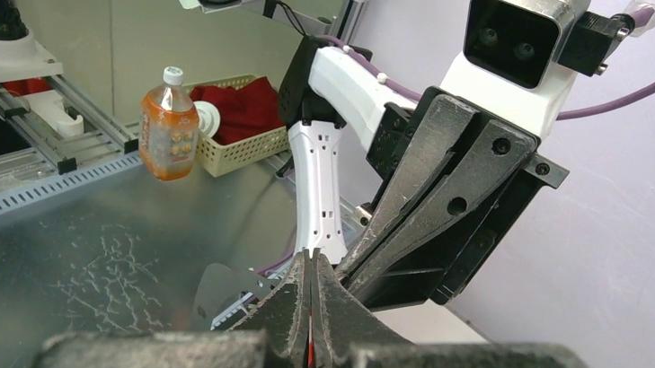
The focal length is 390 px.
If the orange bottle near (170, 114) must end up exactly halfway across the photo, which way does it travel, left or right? Right
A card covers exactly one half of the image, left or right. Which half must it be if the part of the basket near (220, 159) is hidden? Left
